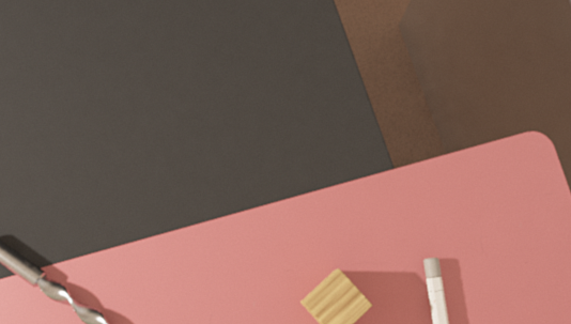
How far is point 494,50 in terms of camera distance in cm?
91.0

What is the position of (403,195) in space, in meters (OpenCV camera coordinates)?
(0.087, 0.024, 0.481)

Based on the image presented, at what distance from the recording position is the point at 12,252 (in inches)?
17.89

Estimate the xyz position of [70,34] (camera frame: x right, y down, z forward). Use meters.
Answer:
(-0.160, -0.094, 0.500)

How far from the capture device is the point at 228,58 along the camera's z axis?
500mm

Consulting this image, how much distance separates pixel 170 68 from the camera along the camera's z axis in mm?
497

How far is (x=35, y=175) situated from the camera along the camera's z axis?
0.477 metres

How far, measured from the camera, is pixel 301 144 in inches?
19.20

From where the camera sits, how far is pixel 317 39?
50.5 centimetres

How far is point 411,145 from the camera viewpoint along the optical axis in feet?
4.048

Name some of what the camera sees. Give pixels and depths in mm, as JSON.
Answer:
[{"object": "block", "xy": [336, 304], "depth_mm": 431}]
